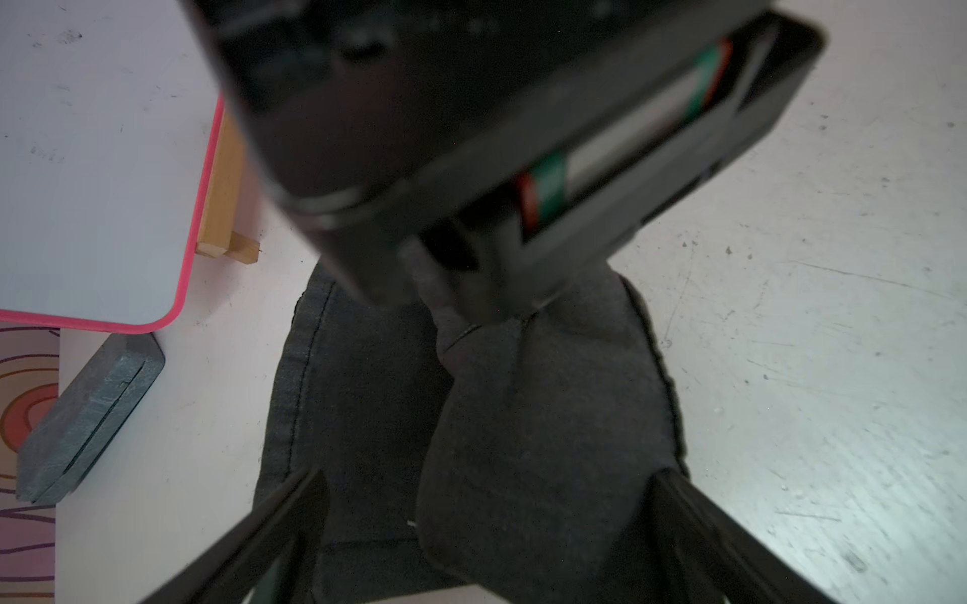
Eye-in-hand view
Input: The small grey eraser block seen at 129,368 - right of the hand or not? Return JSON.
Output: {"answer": false}
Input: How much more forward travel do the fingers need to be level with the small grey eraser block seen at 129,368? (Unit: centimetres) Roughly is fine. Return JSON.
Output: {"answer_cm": 18}
